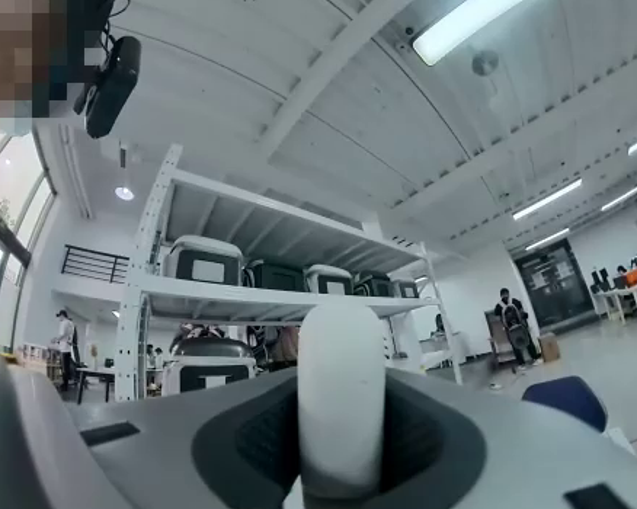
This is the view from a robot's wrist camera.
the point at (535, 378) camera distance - 1.94m.
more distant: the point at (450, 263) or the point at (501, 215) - The point at (450, 263).
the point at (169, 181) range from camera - 0.70m.
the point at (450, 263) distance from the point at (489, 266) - 0.87m.
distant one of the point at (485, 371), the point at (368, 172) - The point at (485, 371).
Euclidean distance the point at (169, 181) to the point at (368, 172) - 1.90m.
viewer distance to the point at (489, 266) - 3.74m.
